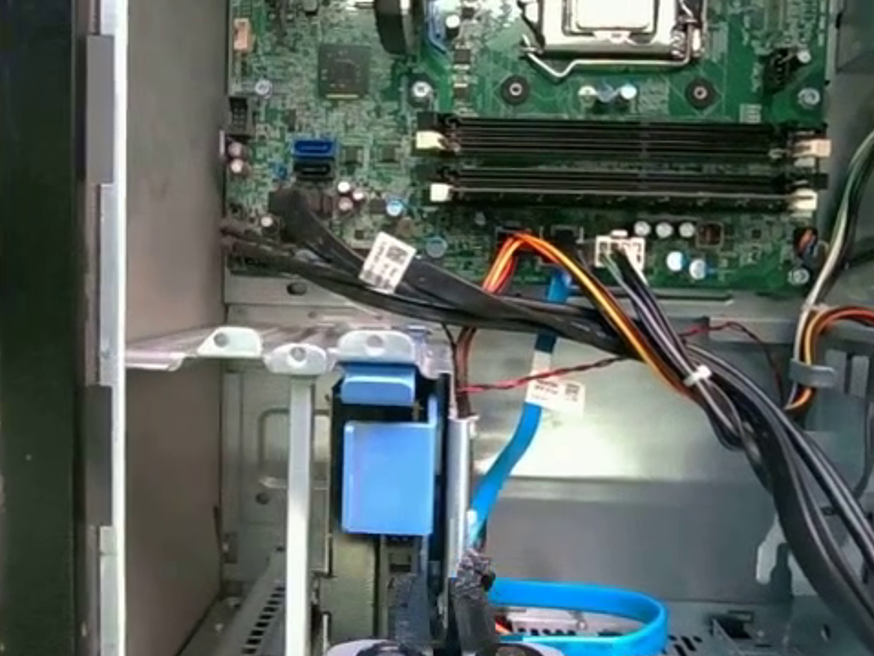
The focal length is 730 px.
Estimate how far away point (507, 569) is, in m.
0.328
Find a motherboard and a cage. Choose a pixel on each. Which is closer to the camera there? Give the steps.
Motherboard: pixel (540, 94), depth ≈ 29.6 cm
Cage: pixel (298, 362), depth ≈ 16.6 cm
Depths: 16.6 < 29.6
Closer to the camera: cage
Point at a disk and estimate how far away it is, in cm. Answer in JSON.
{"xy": [381, 468], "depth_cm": 16.8}
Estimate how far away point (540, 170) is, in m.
0.289
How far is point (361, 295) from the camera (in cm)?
24.8
